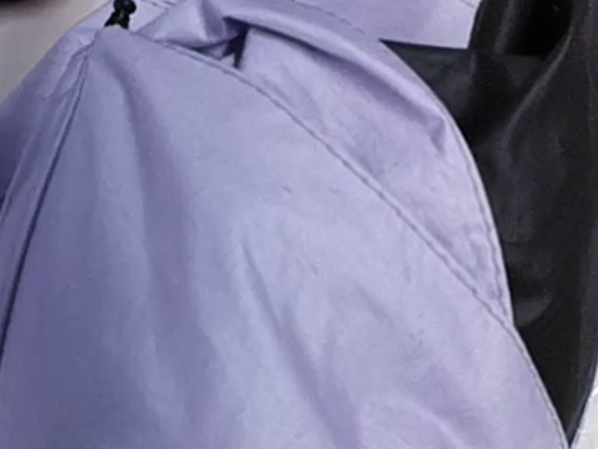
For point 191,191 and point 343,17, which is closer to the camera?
point 191,191

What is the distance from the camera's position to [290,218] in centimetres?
7.2

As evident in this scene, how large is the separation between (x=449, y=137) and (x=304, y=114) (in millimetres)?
19

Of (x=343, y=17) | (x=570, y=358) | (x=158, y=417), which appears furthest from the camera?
(x=343, y=17)

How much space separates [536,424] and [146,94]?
0.070m

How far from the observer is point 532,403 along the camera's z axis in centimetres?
8.4

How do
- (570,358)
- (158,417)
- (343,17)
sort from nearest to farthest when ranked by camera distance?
(158,417) → (570,358) → (343,17)

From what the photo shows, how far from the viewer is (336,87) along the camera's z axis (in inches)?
3.24

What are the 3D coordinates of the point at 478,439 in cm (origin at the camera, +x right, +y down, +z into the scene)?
(2.4, 2.7, 7.9)

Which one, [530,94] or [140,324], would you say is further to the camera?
[530,94]

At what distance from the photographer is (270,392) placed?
0.065 meters

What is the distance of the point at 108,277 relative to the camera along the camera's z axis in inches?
2.72

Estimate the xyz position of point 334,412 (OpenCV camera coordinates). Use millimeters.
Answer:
(4, 20, 68)

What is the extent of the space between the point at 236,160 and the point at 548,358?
57mm

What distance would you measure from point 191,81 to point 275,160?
0.015 m

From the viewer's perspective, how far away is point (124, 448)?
0.063 meters

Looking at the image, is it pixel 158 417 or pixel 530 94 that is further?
pixel 530 94

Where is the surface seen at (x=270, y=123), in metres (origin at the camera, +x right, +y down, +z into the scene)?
(-0.003, -0.012, 0.076)

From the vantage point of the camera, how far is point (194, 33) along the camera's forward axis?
8.4 centimetres

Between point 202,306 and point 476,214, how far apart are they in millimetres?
38

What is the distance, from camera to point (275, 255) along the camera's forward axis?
70 millimetres

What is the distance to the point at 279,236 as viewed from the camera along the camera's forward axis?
0.071m

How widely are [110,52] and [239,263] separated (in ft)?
0.108
